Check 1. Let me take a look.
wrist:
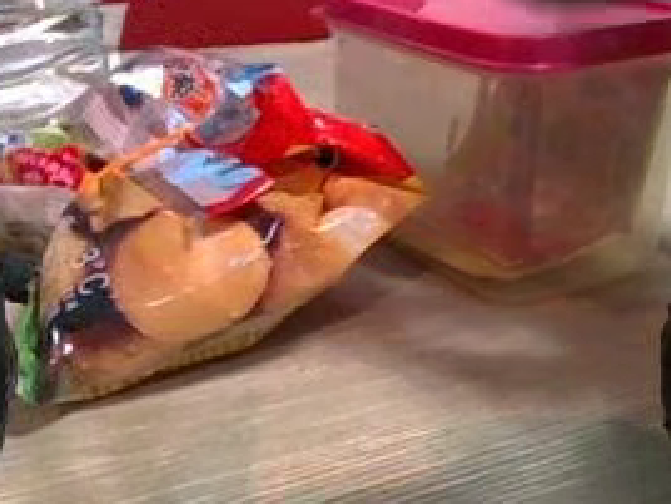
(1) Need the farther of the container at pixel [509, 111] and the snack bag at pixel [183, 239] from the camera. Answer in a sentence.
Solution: That's the container.
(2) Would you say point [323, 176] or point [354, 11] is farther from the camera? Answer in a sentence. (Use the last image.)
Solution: Point [354, 11] is the farther one.
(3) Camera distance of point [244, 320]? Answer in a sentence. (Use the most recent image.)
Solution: Its depth is about 21.4 cm.
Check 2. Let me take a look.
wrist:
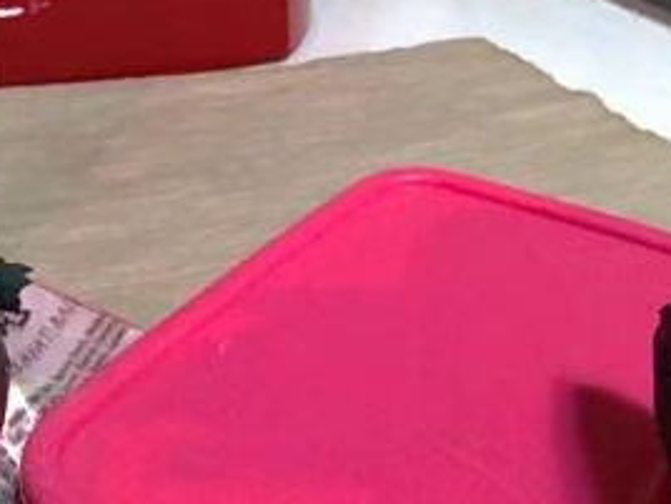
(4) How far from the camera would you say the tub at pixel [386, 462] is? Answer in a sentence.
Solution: That's 10.6 cm.
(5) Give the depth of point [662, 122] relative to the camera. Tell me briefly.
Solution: 36.2 cm, roughly.
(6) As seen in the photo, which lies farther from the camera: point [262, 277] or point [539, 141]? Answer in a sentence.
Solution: My answer is point [539, 141].
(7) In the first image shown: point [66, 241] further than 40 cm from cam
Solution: no
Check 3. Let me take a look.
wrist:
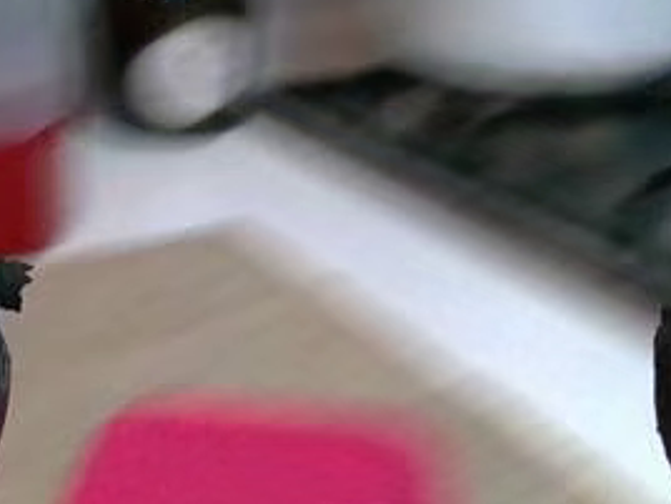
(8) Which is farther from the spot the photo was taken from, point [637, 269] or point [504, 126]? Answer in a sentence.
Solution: Point [504, 126] is deeper.
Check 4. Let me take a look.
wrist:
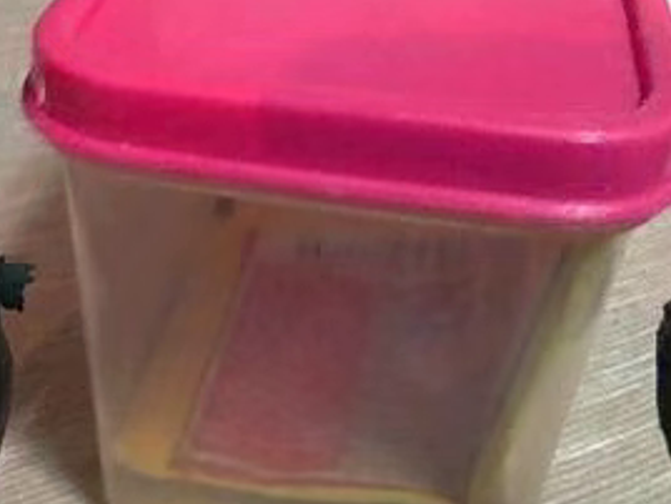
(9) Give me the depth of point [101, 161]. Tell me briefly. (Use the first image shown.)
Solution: Close to 25.5 cm.
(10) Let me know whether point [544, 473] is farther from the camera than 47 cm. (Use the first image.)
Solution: no
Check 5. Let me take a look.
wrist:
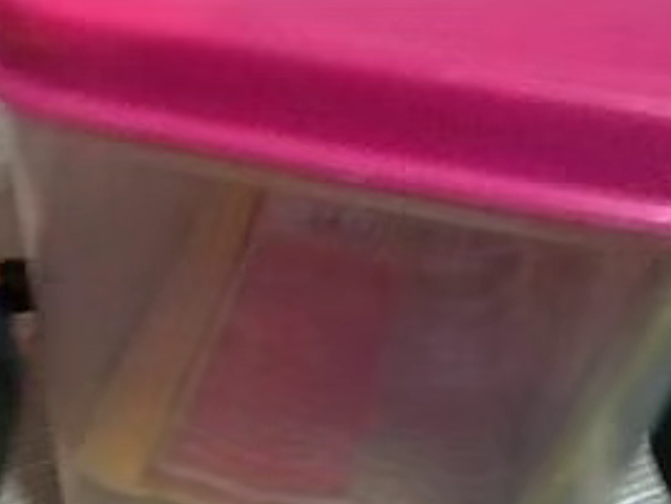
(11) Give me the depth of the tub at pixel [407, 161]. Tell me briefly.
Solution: Estimated at 6.7 cm.
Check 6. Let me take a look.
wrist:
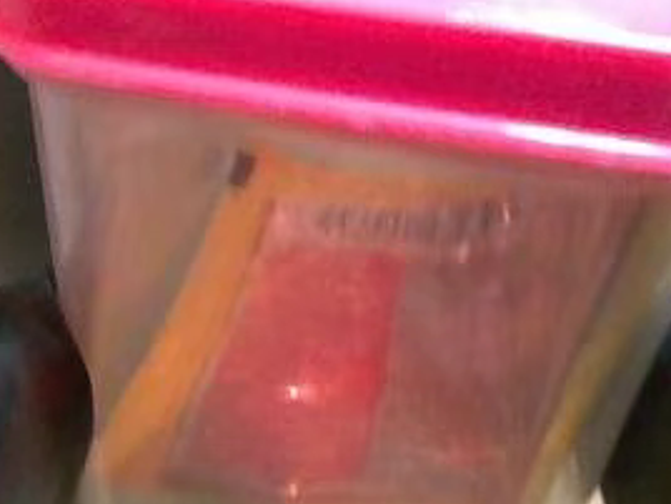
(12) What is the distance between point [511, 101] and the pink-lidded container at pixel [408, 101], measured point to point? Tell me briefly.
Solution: Approximately 0.6 cm.
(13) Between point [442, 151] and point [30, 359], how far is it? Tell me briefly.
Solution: About 3.7 cm.
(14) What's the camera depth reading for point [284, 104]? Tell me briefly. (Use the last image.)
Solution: About 6.6 cm from the camera.
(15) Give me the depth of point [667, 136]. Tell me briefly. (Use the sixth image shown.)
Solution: 6.5 cm or so.
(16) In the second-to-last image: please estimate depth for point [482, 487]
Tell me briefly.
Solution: Approximately 8.9 cm.
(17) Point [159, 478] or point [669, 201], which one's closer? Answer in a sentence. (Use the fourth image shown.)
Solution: Point [669, 201] is closest.
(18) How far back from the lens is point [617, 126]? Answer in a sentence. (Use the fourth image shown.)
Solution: Point [617, 126] sits about 8.9 cm away.
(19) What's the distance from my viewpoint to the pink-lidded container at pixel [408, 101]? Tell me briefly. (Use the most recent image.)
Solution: 6.6 cm from the camera.
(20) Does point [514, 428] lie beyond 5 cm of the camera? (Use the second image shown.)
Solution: yes
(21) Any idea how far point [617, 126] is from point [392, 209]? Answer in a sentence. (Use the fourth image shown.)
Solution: It's about 2.0 cm.
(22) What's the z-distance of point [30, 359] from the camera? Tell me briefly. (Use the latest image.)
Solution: 8.0 cm.
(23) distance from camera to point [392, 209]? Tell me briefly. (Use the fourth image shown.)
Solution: About 9.3 cm.
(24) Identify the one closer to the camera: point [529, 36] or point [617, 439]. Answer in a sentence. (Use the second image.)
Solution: It looks like point [617, 439] is nearer.
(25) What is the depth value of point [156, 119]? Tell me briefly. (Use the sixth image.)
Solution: Maybe 7.0 cm.
